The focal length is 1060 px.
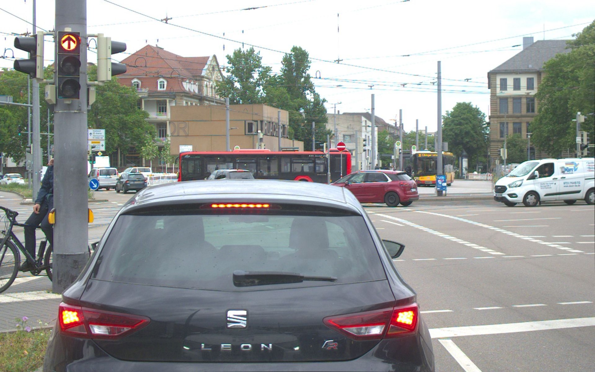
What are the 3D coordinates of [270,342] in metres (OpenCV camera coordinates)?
(-0.10, 0.63, 4.19)

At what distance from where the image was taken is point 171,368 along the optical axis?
420cm

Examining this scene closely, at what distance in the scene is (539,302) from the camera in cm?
1275

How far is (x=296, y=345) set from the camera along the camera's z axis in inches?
166

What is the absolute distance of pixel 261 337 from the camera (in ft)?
13.8

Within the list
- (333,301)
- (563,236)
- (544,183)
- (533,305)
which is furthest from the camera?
(544,183)

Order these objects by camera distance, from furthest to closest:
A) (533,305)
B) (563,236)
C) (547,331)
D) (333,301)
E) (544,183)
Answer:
(544,183) > (563,236) > (533,305) > (547,331) > (333,301)

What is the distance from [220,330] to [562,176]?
41.3 m

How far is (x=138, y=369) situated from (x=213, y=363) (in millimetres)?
296

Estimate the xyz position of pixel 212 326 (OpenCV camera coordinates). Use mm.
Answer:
(-324, 558, 4120)

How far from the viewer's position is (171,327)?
4.20 meters

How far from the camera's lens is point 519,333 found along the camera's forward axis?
1031cm

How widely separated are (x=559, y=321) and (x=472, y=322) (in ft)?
3.22

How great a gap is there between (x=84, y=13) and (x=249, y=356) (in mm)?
9408

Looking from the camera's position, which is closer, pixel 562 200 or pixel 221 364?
pixel 221 364

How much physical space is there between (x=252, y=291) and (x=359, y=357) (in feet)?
1.66

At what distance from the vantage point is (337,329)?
13.7 ft

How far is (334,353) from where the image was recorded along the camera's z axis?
4213 millimetres

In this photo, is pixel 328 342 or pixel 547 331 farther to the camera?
pixel 547 331

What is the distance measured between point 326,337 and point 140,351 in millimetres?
733

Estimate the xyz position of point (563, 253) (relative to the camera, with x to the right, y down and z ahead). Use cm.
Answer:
(531, 140, 2105)

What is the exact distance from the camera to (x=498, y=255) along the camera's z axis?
2039 centimetres

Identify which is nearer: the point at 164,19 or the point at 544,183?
the point at 164,19
